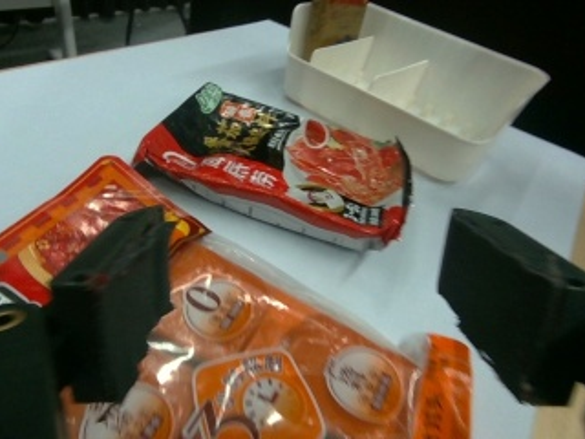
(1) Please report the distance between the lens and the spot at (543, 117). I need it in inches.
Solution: 34.8 inches or so.
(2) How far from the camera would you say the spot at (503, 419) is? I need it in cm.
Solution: That's 21.7 centimeters.
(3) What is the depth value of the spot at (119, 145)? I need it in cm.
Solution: 31.7 centimeters or so.
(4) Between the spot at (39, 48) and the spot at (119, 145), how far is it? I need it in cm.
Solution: Somewhere around 188.5 centimeters.
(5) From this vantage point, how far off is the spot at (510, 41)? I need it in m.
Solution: The spot at (510, 41) sits about 0.884 meters away.
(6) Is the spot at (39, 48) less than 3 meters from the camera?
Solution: Yes.
